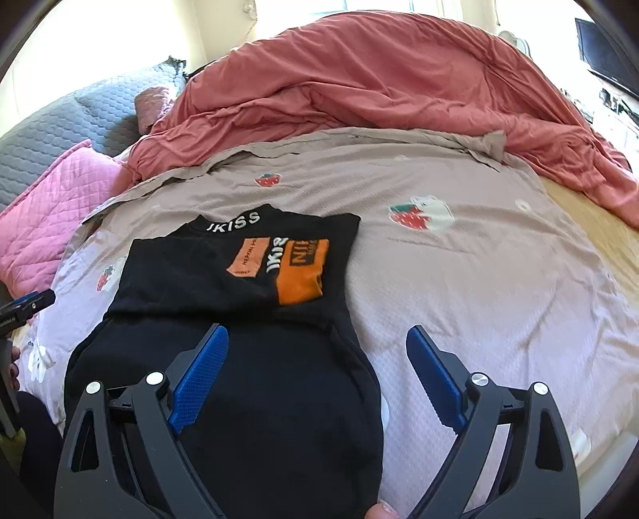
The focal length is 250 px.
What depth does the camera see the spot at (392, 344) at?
Roughly 210 millimetres

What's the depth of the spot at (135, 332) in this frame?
Roughly 243 millimetres

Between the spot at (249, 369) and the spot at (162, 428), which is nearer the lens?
The spot at (162, 428)

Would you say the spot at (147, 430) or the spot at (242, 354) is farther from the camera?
The spot at (242, 354)

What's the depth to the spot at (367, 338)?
Roughly 219 millimetres

